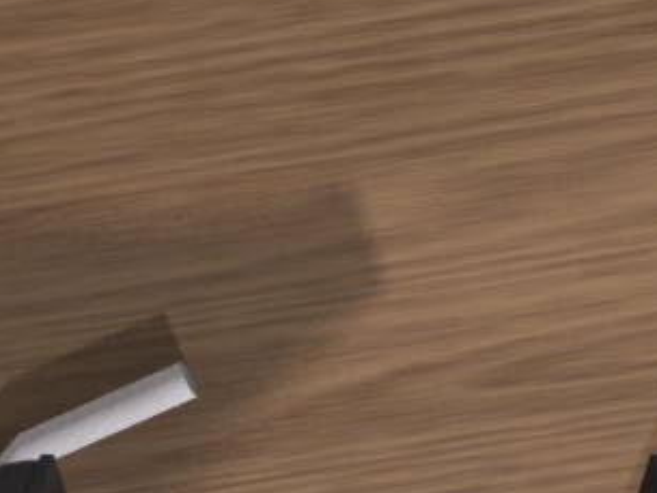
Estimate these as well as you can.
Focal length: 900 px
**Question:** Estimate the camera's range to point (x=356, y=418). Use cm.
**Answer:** I'd estimate 16.1 cm.

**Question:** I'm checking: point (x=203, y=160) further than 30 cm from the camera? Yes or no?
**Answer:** No.

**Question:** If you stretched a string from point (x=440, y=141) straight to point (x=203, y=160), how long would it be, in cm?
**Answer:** Straight line: 4.2 cm.

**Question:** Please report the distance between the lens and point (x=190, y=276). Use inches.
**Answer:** 6.3 in or so.

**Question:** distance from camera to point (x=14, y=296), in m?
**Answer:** Point (x=14, y=296) sits about 0.160 m away.

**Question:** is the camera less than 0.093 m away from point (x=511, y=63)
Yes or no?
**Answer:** No.

